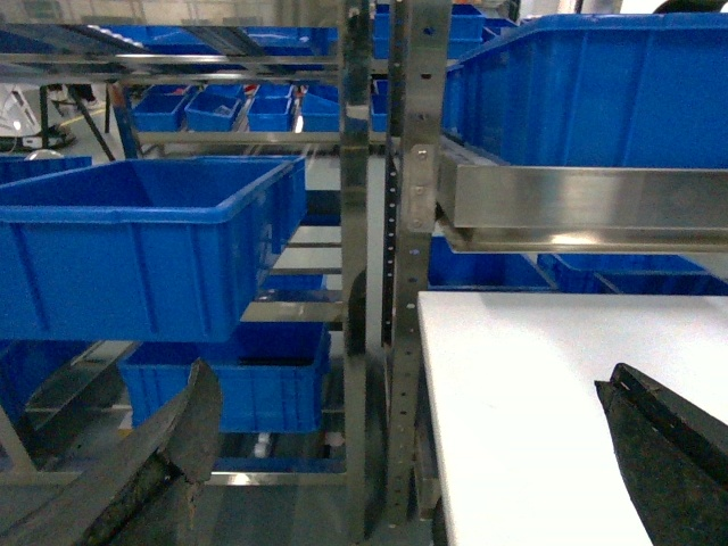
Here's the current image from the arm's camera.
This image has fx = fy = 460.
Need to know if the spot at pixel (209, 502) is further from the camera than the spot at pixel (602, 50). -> Yep
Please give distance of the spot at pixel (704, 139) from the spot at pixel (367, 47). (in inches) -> Looks like 15.6 inches.
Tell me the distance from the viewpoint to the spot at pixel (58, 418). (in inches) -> Roughly 39.5 inches.
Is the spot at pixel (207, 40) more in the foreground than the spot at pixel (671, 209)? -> Nope
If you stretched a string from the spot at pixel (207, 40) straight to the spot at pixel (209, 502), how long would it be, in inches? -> approx 41.8 inches
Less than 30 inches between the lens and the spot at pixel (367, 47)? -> Yep
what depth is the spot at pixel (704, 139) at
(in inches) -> Depth: 20.1 inches.
